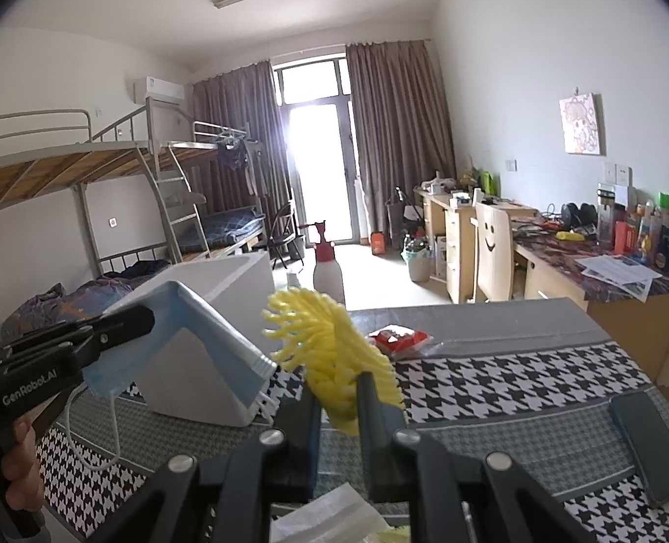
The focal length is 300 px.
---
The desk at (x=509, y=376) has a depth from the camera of 0.32 m.
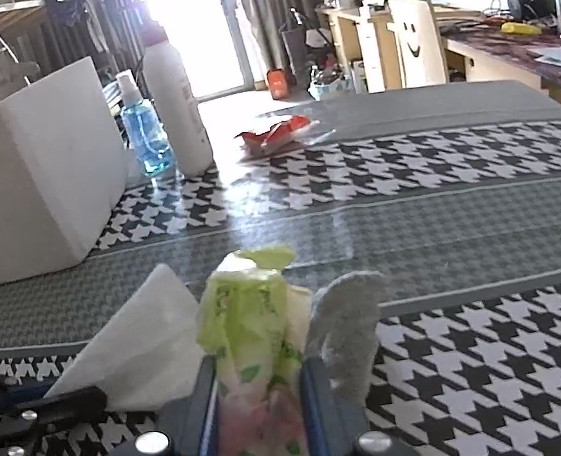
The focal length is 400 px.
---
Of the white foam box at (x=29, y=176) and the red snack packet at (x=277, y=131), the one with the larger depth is the red snack packet.
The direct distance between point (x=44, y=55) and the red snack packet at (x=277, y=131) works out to 4.11 m.
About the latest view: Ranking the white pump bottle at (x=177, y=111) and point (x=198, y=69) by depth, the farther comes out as point (x=198, y=69).
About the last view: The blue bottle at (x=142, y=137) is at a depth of 0.43 m.
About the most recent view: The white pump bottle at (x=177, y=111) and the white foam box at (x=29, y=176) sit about 0.16 m from each other.
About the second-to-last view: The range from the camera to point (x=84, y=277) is 1.92 m.
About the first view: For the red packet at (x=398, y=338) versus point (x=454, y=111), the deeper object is point (x=454, y=111).
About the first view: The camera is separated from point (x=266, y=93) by 3.34 m.
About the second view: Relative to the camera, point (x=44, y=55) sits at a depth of 3.26 m.
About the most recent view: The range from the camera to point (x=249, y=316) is 0.11 m.
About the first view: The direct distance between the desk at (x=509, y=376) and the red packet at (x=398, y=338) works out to 0.16 m.
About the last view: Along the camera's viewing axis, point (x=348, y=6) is 2.35 m out.
